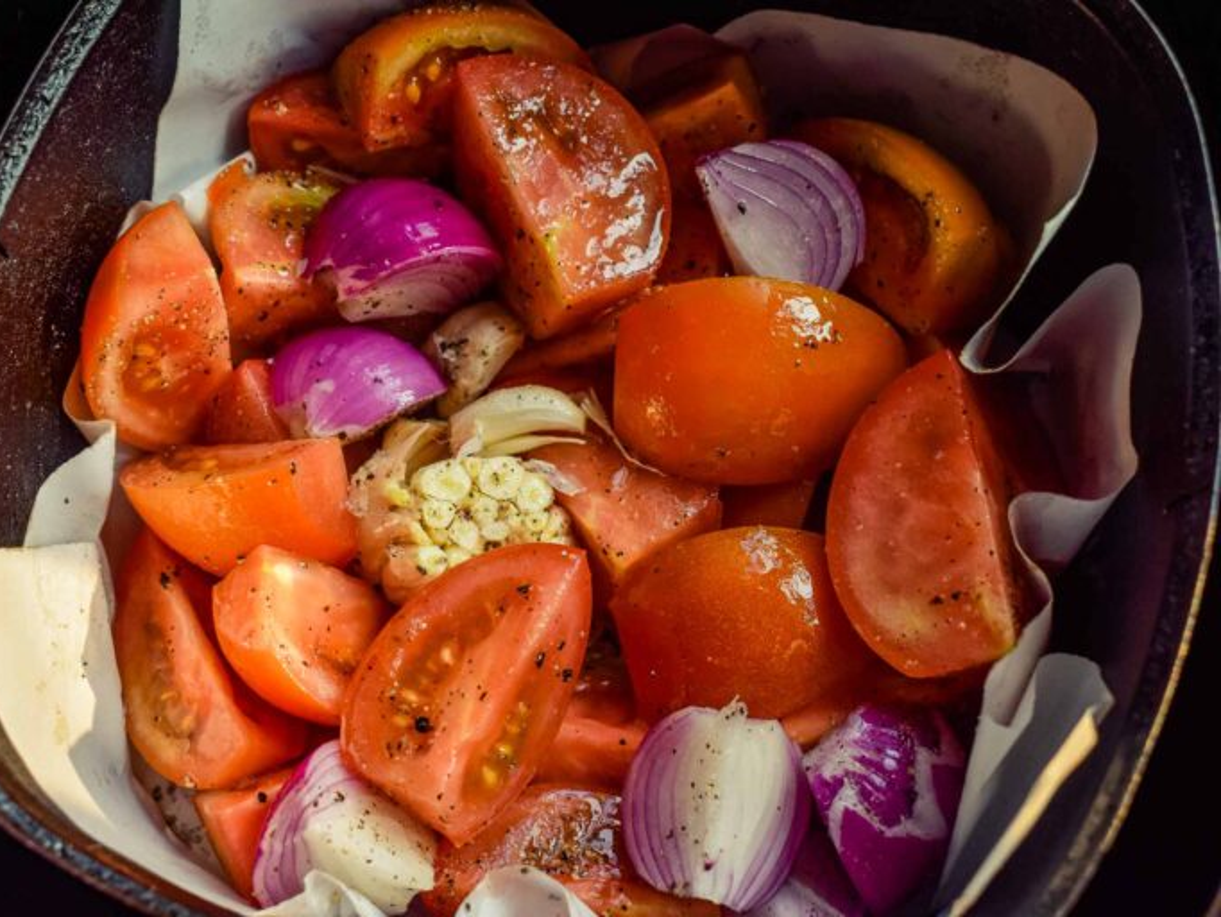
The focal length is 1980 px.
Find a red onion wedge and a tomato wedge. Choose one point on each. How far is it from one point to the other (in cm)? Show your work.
Red onion wedge: pixel (715, 806), depth ≈ 38.0 cm
Tomato wedge: pixel (926, 527), depth ≈ 38.7 cm
Difference across the image ≈ 6.8 cm
Depth difference = 38.7 − 38.0 = 0.7 cm
Distance = √(difference across the image² + depth difference²) = √(6.8² + 0.7²) = 6.8 cm
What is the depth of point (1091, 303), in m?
0.392
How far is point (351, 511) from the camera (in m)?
0.420
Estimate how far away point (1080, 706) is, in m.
0.365
